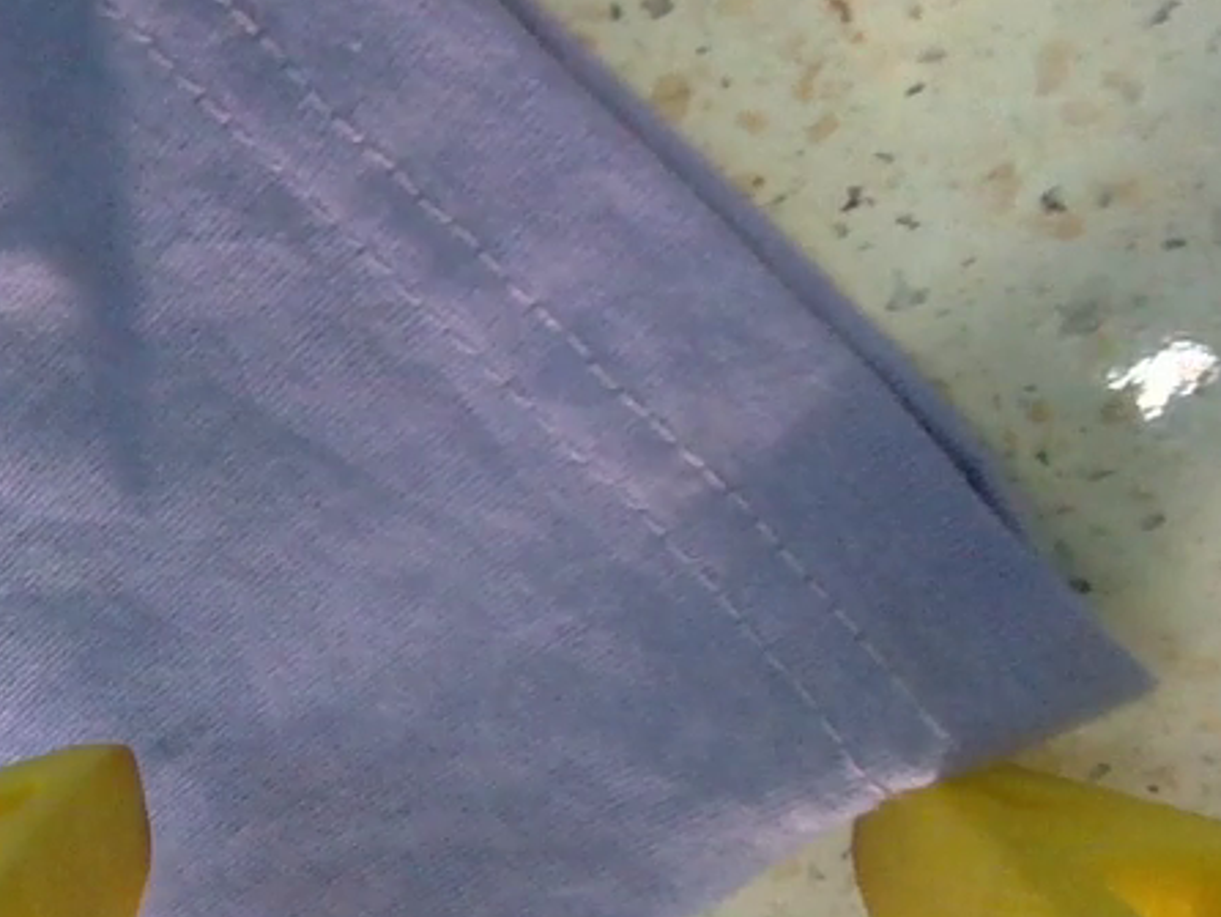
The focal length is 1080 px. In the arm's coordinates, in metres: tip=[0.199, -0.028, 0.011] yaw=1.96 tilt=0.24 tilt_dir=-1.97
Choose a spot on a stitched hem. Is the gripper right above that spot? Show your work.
Stitched hem: at (513, 357)
Where the gripper would land: (510, 770)
Offset right in the picture ≈ 0.001 m
Offset up in the picture ≈ 0.039 m
Picture right, in the arm's axes = (cos(yaw), sin(yaw)) = (cos(1.96), sin(1.96)) = (-0.379, 0.925)
Picture up, in the arm's axes = (-sin(yaw), cos(yaw)) = (-0.925, -0.379)
Move = offset right · picture right + offset up · picture up = 0.001 · (-0.379, 0.925) + 0.039 · (-0.925, -0.379) = (-0.036, -0.014) m
Target = tip + move = (0.199, -0.028) + (-0.036, -0.014) = (0.163, -0.042) m
Length of the move = √((-0.036)² + (-0.014)²) = 0.039 m
Lined up (within 0.02 m)? 0.039 ≥ 0.02, so no
